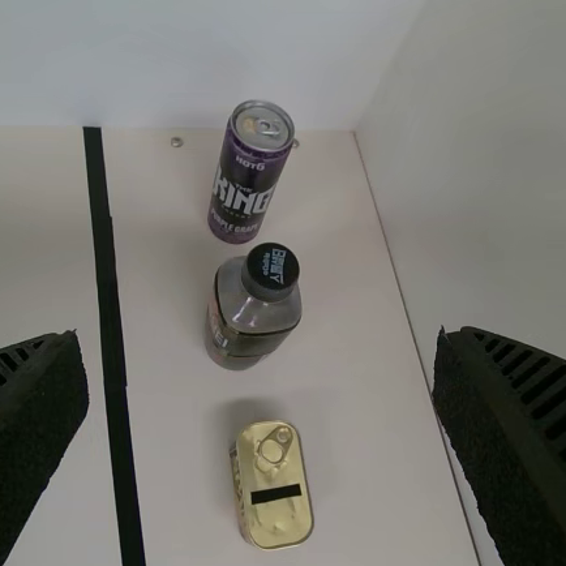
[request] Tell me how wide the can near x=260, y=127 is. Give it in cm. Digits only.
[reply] 5.4
